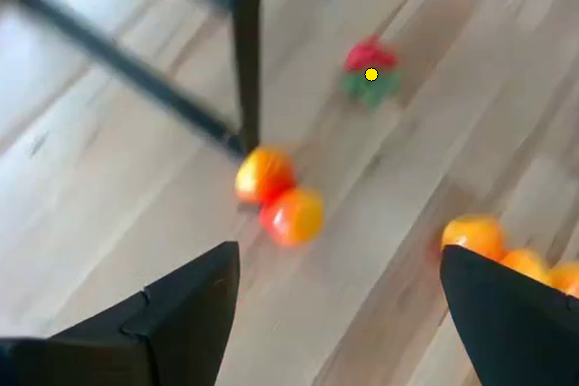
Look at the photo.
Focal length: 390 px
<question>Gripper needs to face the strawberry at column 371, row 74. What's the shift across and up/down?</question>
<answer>right: 30 mm, up: 47 mm</answer>
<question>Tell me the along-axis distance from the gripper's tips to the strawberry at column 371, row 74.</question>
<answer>about 151 mm</answer>
